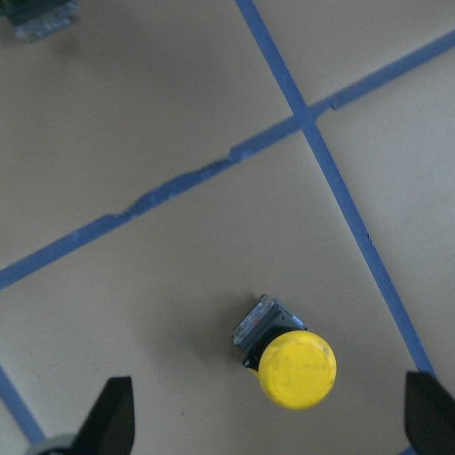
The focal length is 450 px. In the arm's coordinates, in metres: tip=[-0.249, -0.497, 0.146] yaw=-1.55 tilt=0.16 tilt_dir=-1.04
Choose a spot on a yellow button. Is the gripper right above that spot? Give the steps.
Yellow button: at (299, 362)
Where the gripper would land: (223, 306)
Offset right in the picture: about 0.029 m
Offset up in the picture: about -0.013 m
Picture right, in the arm's axes = (cos(yaw), sin(yaw)) = (cos(-1.55), sin(-1.55)) = (0.021, -1.000)
Picture up, in the arm's axes = (-sin(yaw), cos(yaw)) = (1.000, 0.021)
Move = offset right * picture right + offset up * picture up = 0.029 * (0.021, -1.000) + (-0.013) * (1.000, 0.021) = (-0.012, -0.029) m
Goal = tip + move = (-0.249, -0.497) + (-0.012, -0.029) = (-0.261, -0.526) m
Length of the move = sqrt((-0.012)^2 + (-0.029)^2) = 0.031 m
Lined up (within 0.02 m)? 0.031 >= 0.02, so no
